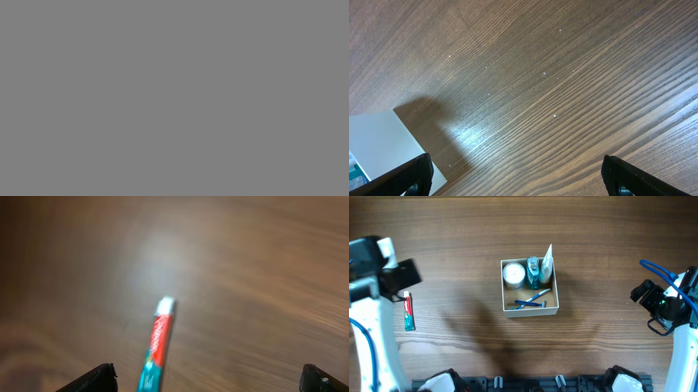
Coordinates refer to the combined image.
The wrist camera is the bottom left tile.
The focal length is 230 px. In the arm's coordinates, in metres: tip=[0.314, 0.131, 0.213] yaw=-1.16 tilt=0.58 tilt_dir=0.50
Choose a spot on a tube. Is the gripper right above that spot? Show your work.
Tube: pixel (156, 352)
Where the gripper would land: (216, 338)
Gap right in the picture ≈ -0.085 m
Gap up in the picture ≈ -0.020 m
Picture right, in the arm's axes = (cos(yaw), sin(yaw)) = (cos(-1.16), sin(-1.16)) = (0.399, -0.917)
Picture up, in the arm's axes = (-sin(yaw), cos(yaw)) = (0.917, 0.399)
Move = gap right × picture right + gap up × picture up = -0.085 × (0.399, -0.917) + (-0.020) × (0.917, 0.399) = (-0.052, 0.070) m
Target = tip + move = (0.314, 0.131) + (-0.052, 0.070) = (0.262, 0.201) m
Distance to move = √((-0.052)² + 0.070²) = 0.087 m
Lined up (within 0.02 m)? 0.087 ≥ 0.02, so no
